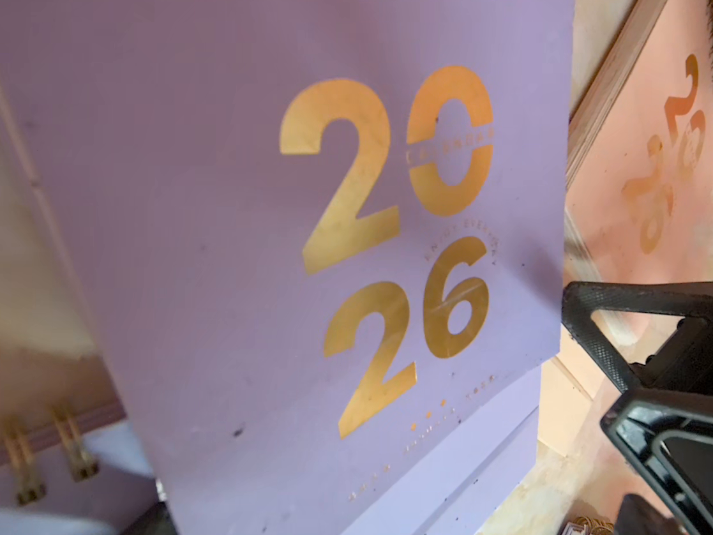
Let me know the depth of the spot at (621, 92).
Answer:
17.0 centimetres.
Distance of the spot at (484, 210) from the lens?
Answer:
13.0 centimetres.
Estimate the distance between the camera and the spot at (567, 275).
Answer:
18.8 centimetres.
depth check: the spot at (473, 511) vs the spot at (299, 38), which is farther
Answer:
The spot at (473, 511).
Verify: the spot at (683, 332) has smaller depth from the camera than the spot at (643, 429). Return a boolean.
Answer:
False
